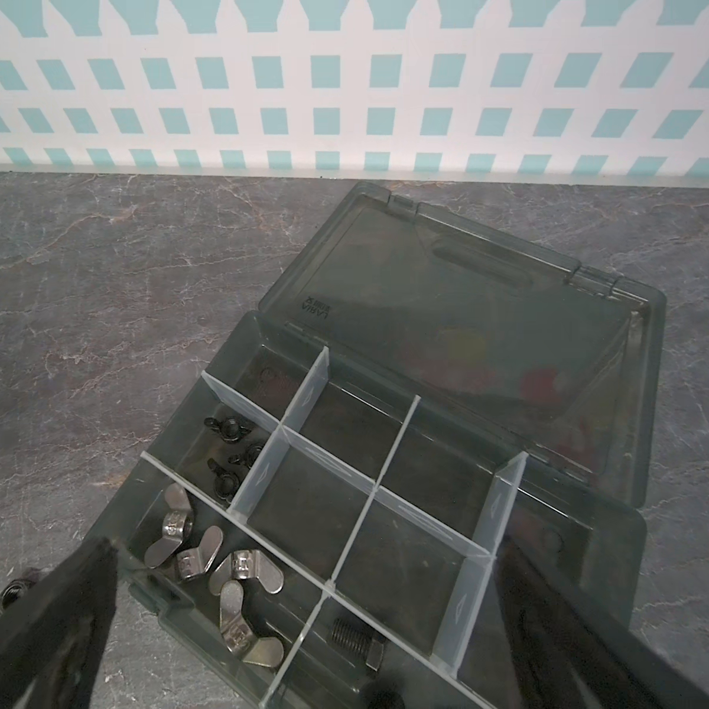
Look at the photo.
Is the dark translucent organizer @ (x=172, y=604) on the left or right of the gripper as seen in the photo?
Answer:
Left, that's it.
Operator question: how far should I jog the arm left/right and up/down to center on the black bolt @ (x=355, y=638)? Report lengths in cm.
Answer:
3.0 centimetres right and 17.9 centimetres down to line up with the black bolt @ (x=355, y=638).
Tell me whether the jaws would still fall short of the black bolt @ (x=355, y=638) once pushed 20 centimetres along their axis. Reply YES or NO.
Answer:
NO
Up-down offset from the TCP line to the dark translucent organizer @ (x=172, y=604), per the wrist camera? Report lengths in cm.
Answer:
Move 15.4 centimetres down.
